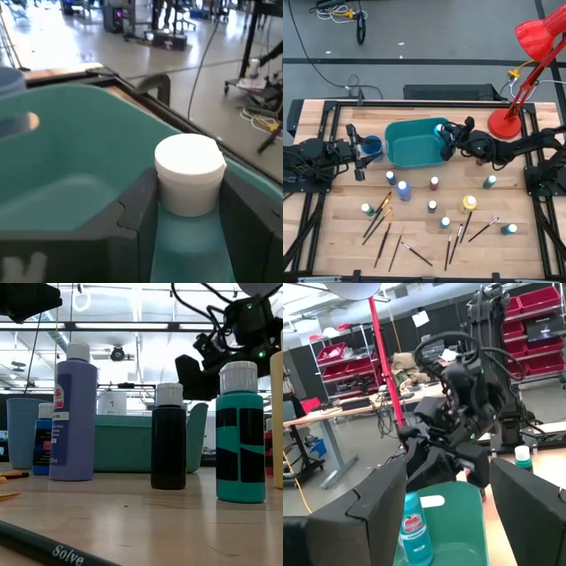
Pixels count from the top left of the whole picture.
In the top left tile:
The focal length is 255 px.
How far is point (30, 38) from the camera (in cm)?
406.6
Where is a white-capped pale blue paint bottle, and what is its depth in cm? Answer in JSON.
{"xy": [188, 169], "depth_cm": 8.9}
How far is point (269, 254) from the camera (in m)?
0.063
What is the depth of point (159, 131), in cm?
22.5
